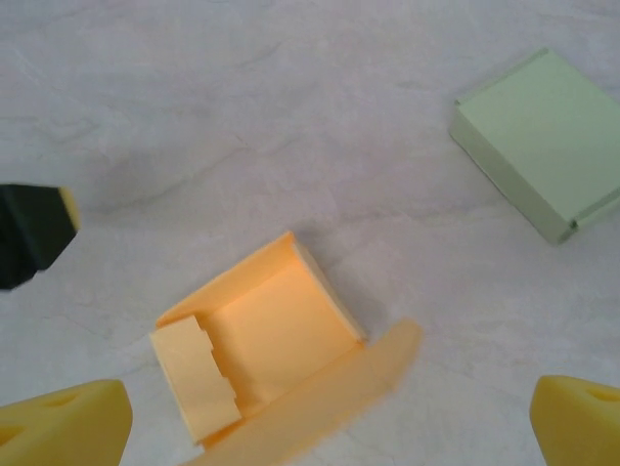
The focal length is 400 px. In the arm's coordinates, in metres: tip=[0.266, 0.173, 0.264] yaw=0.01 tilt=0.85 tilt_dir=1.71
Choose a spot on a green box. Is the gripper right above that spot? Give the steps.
Green box: at (558, 145)
Where the gripper would land: (377, 405)
Gap right in the picture ≈ 0.162 m
Gap up in the picture ≈ 0.196 m
Picture right, in the arm's axes = (cos(yaw), sin(yaw)) = (cos(0.01), sin(0.01)) = (1.000, 0.010)
Picture up, in the arm's axes = (-sin(yaw), cos(yaw)) = (-0.010, 1.000)
Move = gap right · picture right + gap up · picture up = 0.162 · (1.000, 0.010) + 0.196 · (-0.010, 1.000) = (0.160, 0.198) m
Goal = tip + move = (0.266, 0.173) + (0.160, 0.198) = (0.426, 0.371) m
Distance to move = √(0.160² + 0.198²) = 0.255 m
Lined up (within 0.02 m)? 0.255 ≥ 0.02, so no
